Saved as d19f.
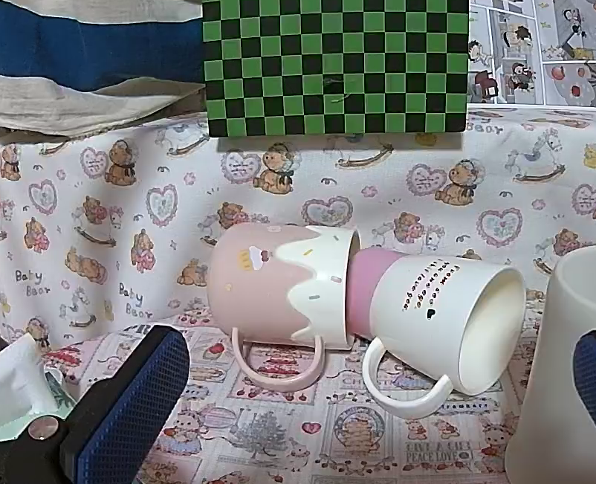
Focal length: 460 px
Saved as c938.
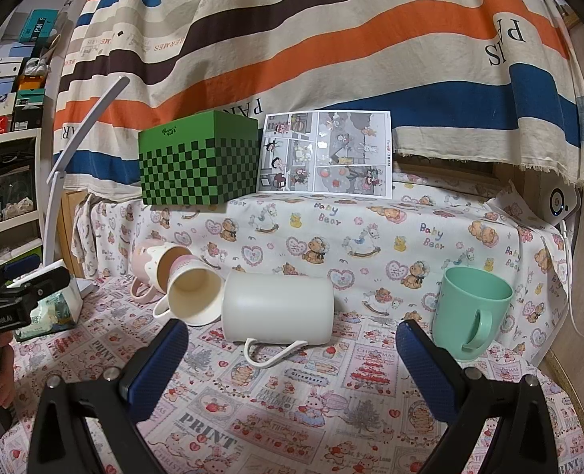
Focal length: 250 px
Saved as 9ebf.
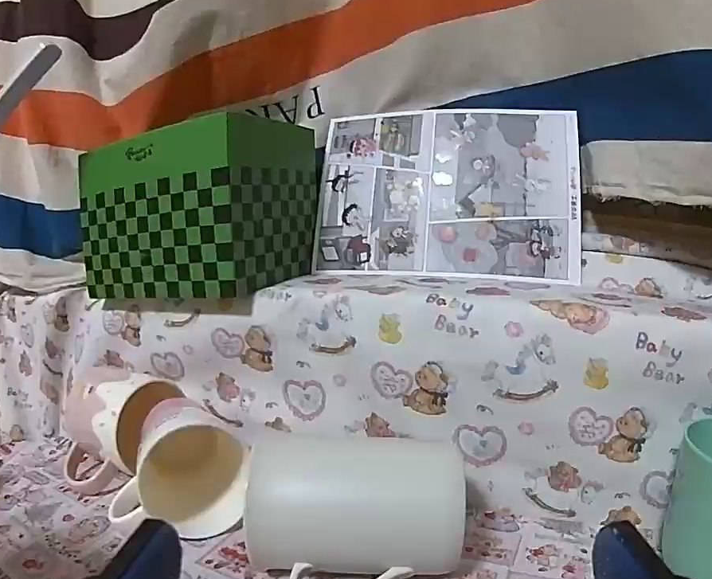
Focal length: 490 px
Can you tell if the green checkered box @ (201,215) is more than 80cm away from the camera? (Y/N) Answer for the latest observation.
N.
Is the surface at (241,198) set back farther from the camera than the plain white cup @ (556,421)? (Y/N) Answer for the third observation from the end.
Y.
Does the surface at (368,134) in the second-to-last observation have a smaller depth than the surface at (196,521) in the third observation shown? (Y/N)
N.
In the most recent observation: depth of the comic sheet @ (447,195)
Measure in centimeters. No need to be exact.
40
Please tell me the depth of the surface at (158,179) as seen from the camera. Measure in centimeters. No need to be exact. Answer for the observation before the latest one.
35
